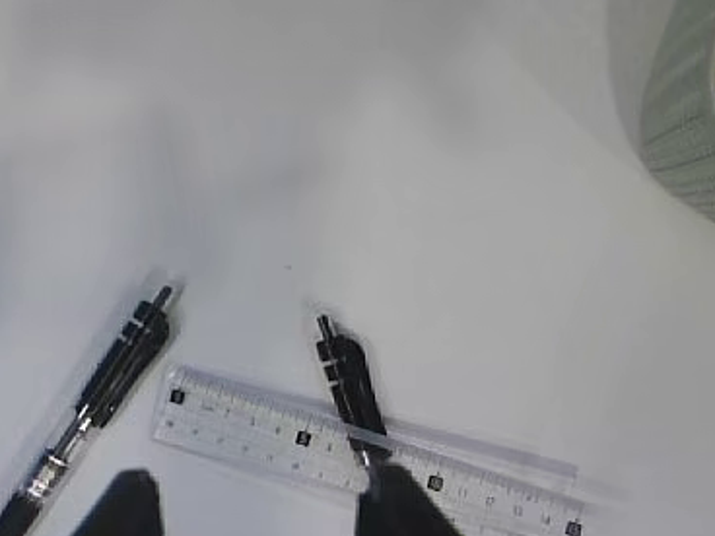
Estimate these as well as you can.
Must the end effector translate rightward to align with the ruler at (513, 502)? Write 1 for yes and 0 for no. 1
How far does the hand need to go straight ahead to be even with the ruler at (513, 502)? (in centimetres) 19 centimetres.
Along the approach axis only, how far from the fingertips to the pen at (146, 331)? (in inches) 8 inches.
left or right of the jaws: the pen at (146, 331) Left.
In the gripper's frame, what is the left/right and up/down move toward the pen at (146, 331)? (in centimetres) Left: 4 centimetres, then down: 8 centimetres.
